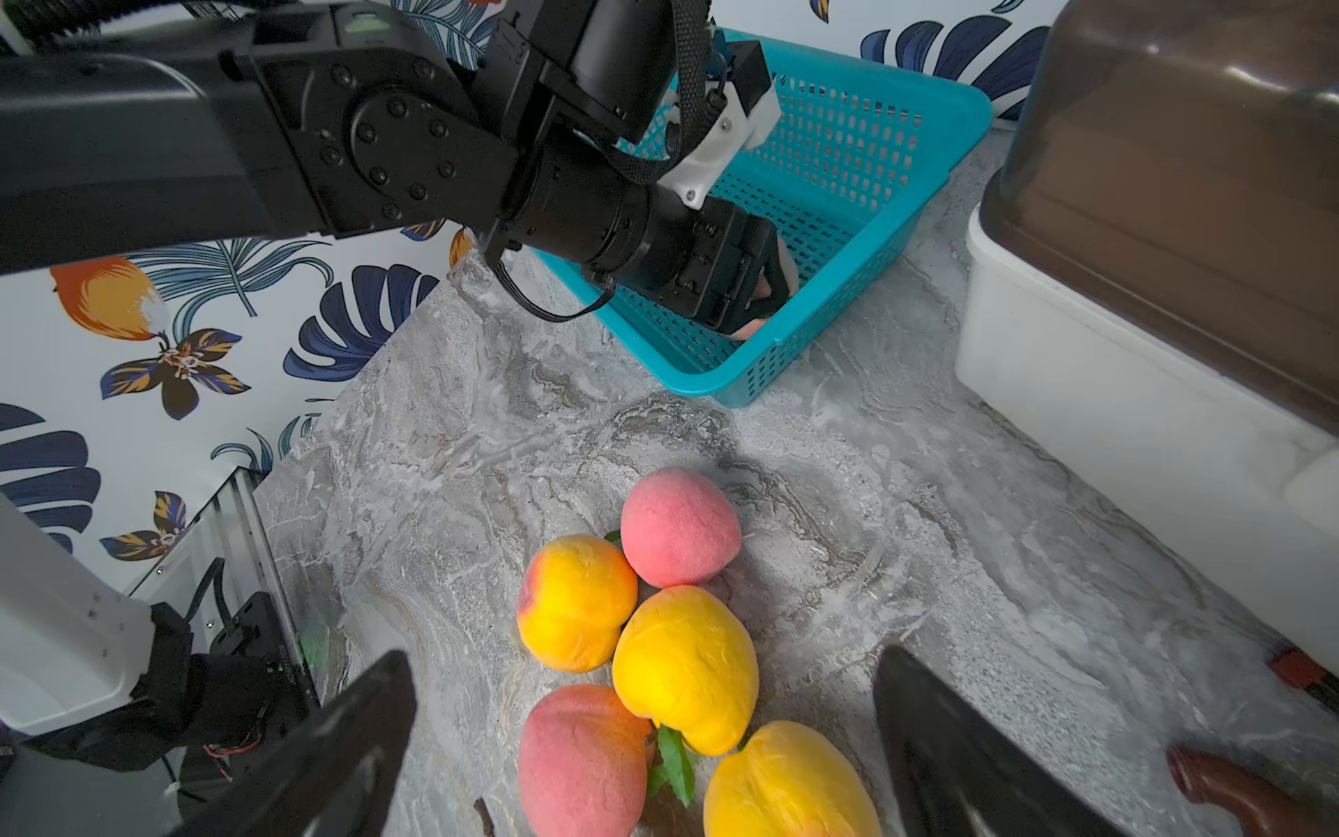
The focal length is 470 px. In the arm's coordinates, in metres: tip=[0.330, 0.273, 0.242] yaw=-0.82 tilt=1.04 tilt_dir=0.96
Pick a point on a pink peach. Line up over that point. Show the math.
Pink peach: at (681, 521)
Where the gripper would land: (781, 702)
Offset right in the picture: about -0.041 m
Offset up in the picture: about 0.087 m
Picture right, in the arm's axes = (cos(yaw), sin(yaw)) = (cos(-0.82), sin(-0.82)) = (0.682, -0.731)
Picture up, in the arm's axes = (-sin(yaw), cos(yaw)) = (0.731, 0.682)
Move = offset right * picture right + offset up * picture up = -0.041 * (0.682, -0.731) + 0.087 * (0.731, 0.682) = (0.036, 0.089) m
Target = tip + move = (0.330, 0.273) + (0.036, 0.089) = (0.366, 0.362) m
Distance to move = sqrt(0.036^2 + 0.089^2) = 0.096 m
Already lined up (within 0.02 m)? 0.096 >= 0.02, so no
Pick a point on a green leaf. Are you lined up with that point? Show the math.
Green leaf: at (676, 757)
Where the gripper would land: (781, 702)
Offset right in the picture: about -0.050 m
Offset up in the picture: about -0.024 m
Picture right, in the arm's axes = (cos(yaw), sin(yaw)) = (cos(-0.82), sin(-0.82)) = (0.682, -0.731)
Picture up, in the arm's axes = (-sin(yaw), cos(yaw)) = (0.731, 0.682)
Move = offset right * picture right + offset up * picture up = -0.050 * (0.682, -0.731) + (-0.024) * (0.731, 0.682) = (-0.052, 0.020) m
Target = tip + move = (0.330, 0.273) + (-0.052, 0.020) = (0.278, 0.293) m
Distance to move = sqrt((-0.052)^2 + 0.020^2) = 0.056 m
Lined up (within 0.02 m)? 0.056 >= 0.02, so no
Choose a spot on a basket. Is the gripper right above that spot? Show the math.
Basket: at (872, 137)
Where the gripper would land: (781, 702)
Offset right in the picture: about 0.121 m
Offset up in the picture: about 0.338 m
Picture right, in the arm's axes = (cos(yaw), sin(yaw)) = (cos(-0.82), sin(-0.82)) = (0.682, -0.731)
Picture up, in the arm's axes = (-sin(yaw), cos(yaw)) = (0.731, 0.682)
Move = offset right * picture right + offset up * picture up = 0.121 * (0.682, -0.731) + 0.338 * (0.731, 0.682) = (0.330, 0.142) m
Target = tip + move = (0.330, 0.273) + (0.330, 0.142) = (0.660, 0.415) m
Distance to move = sqrt(0.330^2 + 0.142^2) = 0.359 m
Lined up (within 0.02 m)? 0.359 >= 0.02, so no
